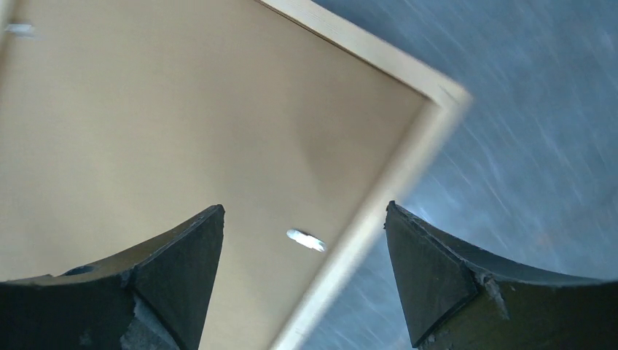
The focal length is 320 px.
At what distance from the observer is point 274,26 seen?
0.734ft

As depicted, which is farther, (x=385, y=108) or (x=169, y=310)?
(x=385, y=108)

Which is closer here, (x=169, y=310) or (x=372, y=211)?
(x=169, y=310)

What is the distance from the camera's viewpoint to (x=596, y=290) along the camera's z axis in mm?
42

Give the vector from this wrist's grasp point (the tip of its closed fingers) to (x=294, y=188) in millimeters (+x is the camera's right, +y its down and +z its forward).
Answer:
(-8, -7, 90)

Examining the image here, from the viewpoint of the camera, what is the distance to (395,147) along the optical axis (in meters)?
0.22

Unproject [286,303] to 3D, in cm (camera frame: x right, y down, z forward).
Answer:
(-1.7, 10.4, 25.5)

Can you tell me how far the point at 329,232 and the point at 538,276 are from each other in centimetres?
17.7

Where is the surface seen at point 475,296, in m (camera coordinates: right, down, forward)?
(0.037, 0.027, 0.070)

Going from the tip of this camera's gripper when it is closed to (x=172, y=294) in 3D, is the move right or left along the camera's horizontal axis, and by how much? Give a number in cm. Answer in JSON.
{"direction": "left", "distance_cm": 3.8}

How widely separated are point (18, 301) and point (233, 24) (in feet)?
0.74

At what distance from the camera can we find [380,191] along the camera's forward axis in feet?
0.75

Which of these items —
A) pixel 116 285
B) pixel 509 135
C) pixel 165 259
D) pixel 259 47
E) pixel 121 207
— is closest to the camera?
pixel 116 285

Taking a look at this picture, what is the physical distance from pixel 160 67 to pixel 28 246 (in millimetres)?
218

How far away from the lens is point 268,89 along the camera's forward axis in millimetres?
231

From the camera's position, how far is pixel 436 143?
21.6 centimetres

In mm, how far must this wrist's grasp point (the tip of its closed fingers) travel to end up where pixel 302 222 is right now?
95

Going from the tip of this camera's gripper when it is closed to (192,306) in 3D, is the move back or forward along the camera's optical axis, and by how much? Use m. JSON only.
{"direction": "back", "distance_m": 0.042}

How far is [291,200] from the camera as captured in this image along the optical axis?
9.49 inches

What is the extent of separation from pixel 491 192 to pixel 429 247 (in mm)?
149

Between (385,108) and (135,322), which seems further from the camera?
(385,108)

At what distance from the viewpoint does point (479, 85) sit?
20.6 centimetres

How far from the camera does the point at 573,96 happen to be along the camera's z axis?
197mm

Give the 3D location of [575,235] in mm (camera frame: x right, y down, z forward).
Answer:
(180, 40, 210)

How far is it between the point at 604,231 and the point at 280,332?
244 mm

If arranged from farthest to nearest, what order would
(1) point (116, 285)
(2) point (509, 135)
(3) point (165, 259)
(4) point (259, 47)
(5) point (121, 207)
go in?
(5) point (121, 207) → (4) point (259, 47) → (2) point (509, 135) → (3) point (165, 259) → (1) point (116, 285)

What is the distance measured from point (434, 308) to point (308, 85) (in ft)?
0.57
